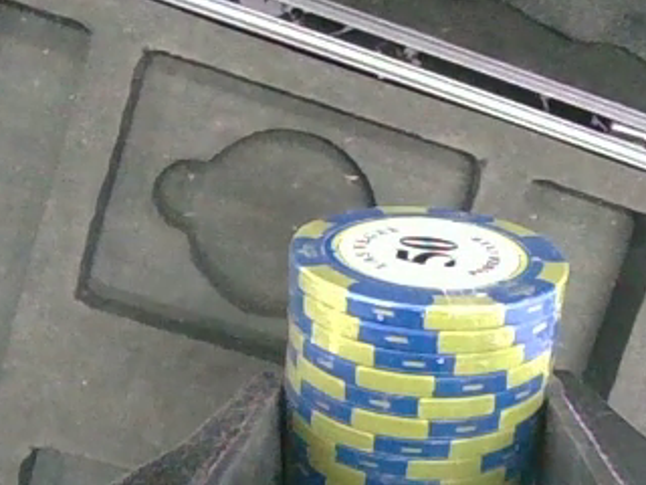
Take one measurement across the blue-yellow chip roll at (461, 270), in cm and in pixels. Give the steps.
Physical span ≈ 4.0 cm
Opposite edges: (290, 262), (567, 275)
Span in pixels = √((567 - 290)² + (275 - 262)²) = 277 px
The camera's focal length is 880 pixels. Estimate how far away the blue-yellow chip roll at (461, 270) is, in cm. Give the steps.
Distance = focal length · physical span / span in pixels = 880 · 4.0 / 277 = 12.7 cm
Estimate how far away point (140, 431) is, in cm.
22.9
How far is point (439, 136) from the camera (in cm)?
22.5
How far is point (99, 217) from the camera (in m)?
0.23
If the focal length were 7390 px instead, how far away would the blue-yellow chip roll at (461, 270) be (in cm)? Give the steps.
Distance = focal length · physical span / span in pixels = 7390 · 4.0 / 277 = 106.7 cm
